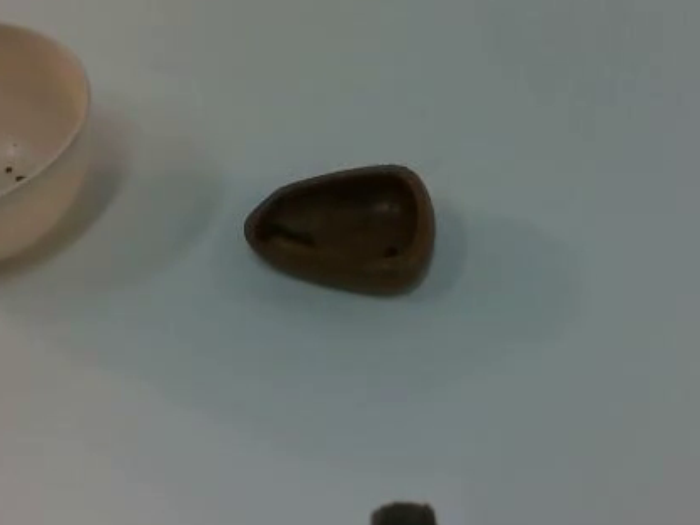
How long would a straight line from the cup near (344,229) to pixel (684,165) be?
roughly 18.9 centimetres
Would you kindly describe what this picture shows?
A small, dark brown, teardrop-shaped hollow dish sits on a pale surface, with part of a cream-coloured round vessel to its left and a dark object just visible at the bottom edge.
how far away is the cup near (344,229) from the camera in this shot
roughly 52.3 centimetres
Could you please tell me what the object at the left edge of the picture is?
A pale, rounded bowl or cup
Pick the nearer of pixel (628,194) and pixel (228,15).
pixel (628,194)
